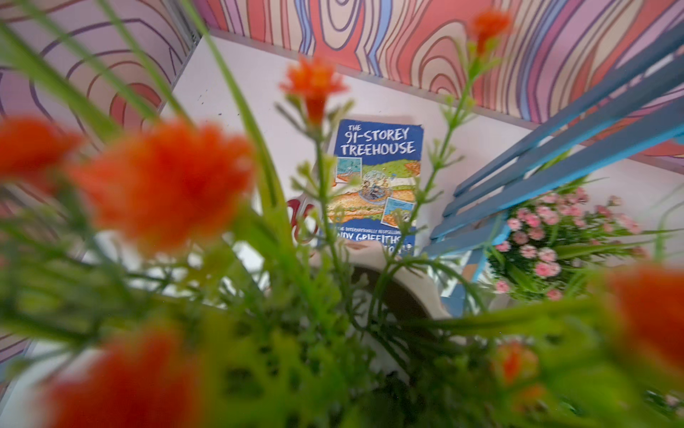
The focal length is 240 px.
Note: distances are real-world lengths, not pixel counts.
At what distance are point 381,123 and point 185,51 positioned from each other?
40.5cm

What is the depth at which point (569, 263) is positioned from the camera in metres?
0.19

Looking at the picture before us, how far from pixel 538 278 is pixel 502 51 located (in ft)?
1.13

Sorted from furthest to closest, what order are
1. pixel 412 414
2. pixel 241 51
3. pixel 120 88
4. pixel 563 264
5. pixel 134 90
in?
pixel 241 51
pixel 134 90
pixel 120 88
pixel 563 264
pixel 412 414

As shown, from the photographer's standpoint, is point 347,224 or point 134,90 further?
point 134,90

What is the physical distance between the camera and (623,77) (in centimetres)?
16.8

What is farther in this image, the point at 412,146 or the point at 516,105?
the point at 516,105

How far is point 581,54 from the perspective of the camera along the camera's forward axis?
347 mm

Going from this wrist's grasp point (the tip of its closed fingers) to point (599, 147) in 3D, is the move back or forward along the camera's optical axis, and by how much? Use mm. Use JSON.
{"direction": "forward", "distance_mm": 43}

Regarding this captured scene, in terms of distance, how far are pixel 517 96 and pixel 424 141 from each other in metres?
0.19

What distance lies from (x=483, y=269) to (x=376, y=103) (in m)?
0.31

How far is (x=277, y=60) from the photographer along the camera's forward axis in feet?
1.41

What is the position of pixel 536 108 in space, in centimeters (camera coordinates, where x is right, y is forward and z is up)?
(35.4, 43.6, 17.4)

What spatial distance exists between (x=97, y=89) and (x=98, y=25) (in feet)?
0.24

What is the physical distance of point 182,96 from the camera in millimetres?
395

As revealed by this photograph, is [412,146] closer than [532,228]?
No

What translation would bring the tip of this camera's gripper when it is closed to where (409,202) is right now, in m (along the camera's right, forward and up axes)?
(0.093, 0.241, 0.061)

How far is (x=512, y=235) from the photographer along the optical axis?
0.20 m

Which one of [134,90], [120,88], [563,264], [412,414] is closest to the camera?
[412,414]

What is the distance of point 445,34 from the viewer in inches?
14.47

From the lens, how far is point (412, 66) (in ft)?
1.40

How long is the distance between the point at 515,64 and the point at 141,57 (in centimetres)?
58.1

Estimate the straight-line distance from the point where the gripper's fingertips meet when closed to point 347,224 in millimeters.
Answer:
241

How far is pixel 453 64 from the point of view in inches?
15.94

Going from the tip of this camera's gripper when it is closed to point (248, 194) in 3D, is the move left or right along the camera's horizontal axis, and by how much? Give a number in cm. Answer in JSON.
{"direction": "left", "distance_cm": 2.0}

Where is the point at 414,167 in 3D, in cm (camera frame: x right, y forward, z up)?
(10.5, 35.2, 5.9)

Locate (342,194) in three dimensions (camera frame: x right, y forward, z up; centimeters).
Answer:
(-0.1, 34.5, 2.1)
